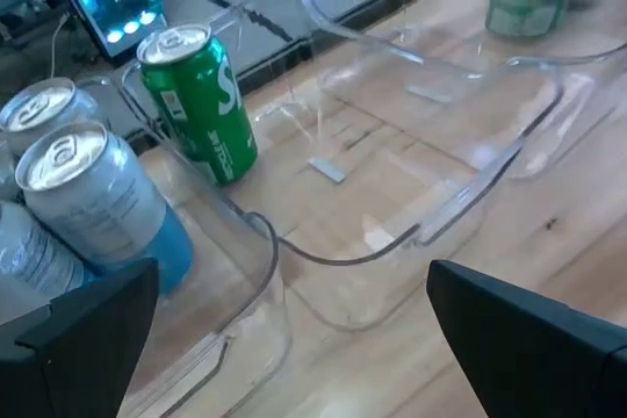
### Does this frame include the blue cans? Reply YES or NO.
YES

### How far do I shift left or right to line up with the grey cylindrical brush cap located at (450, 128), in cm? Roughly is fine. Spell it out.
not in frame

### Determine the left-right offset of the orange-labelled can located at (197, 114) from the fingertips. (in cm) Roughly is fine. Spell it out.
no orange-labelled can in this image

